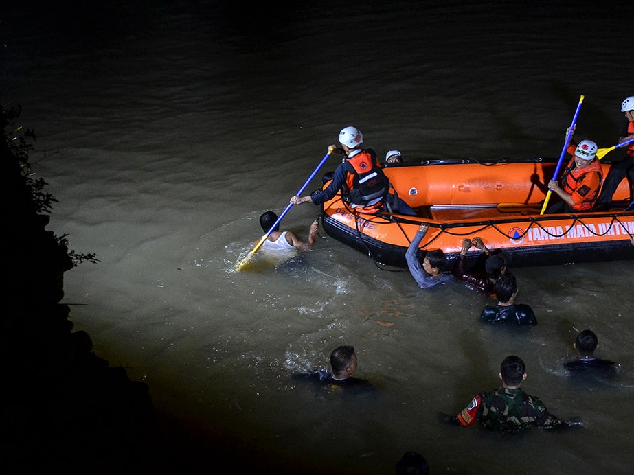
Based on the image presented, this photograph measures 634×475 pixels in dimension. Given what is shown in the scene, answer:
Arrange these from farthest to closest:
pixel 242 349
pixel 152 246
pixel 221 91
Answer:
pixel 221 91, pixel 152 246, pixel 242 349

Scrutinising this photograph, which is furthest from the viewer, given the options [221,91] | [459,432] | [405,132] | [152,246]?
[221,91]

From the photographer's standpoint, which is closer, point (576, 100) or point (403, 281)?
point (403, 281)

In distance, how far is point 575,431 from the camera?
3.92 meters

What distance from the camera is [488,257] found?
5.55 metres

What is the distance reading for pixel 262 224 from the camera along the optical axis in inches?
233

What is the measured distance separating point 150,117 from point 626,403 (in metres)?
7.66

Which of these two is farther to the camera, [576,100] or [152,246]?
[576,100]

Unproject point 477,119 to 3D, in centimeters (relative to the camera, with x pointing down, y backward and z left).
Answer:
(-166, -909, -227)

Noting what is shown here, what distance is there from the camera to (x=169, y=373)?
463 centimetres

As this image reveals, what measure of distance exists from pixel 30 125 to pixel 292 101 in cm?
377

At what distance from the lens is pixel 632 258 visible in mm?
5694

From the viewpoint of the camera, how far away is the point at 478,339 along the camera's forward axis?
191 inches

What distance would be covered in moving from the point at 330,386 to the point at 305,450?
0.55 metres

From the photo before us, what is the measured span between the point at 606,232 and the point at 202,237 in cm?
373

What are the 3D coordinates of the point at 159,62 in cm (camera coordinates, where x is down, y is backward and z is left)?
(-327, -1236, 292)

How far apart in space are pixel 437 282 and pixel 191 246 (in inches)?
92.8

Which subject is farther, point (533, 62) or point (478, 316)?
point (533, 62)

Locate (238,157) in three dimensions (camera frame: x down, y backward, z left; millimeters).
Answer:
(-1005, -8264, 987)

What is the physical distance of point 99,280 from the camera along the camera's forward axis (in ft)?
18.9

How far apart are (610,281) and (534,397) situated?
207 centimetres

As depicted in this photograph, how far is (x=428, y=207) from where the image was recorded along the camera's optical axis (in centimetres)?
668

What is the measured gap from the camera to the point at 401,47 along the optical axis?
1256cm
